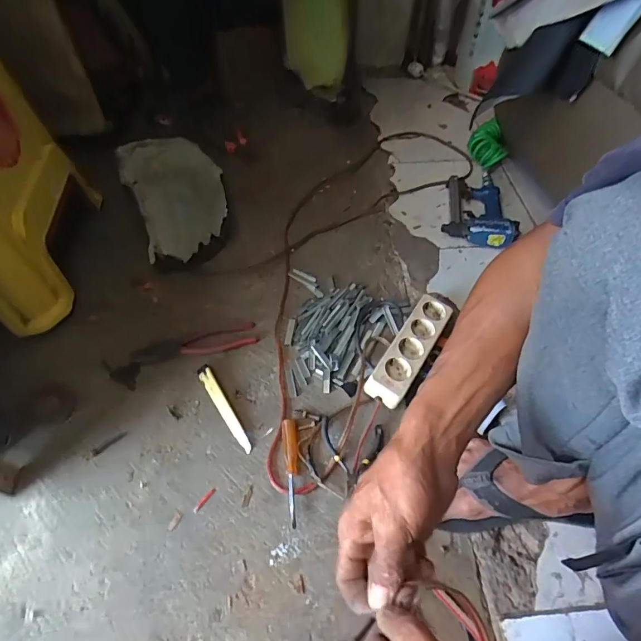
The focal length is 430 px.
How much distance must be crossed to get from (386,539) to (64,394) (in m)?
0.546

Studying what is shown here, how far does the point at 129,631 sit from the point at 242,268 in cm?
55.1

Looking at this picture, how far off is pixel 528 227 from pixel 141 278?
785 mm

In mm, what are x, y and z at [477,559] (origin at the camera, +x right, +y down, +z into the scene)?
(196, 298, 542)

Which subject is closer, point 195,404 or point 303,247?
point 195,404

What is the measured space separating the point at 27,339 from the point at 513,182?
1010 mm

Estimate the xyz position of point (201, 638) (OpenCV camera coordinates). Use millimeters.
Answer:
(-132, 352, 481)

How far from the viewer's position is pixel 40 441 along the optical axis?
1.985ft

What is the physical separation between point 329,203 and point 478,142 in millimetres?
408

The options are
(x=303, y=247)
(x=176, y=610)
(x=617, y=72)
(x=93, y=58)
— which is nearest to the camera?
(x=176, y=610)

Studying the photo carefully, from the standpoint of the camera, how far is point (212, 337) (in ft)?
2.360

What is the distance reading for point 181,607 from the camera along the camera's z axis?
0.498 m

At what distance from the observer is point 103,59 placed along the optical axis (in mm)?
1084

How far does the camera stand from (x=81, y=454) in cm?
60.3

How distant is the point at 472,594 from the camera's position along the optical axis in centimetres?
52.4

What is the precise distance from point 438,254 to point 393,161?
1.101ft

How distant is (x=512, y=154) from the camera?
0.991 meters

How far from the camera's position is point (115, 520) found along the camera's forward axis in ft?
1.816

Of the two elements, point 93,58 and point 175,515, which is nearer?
point 175,515

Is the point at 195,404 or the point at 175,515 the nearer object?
the point at 175,515

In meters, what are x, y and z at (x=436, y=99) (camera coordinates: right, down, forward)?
(0.338, -0.647, 1.272)

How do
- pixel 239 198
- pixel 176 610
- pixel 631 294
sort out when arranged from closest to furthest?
pixel 631 294 → pixel 176 610 → pixel 239 198

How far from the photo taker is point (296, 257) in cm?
84.2
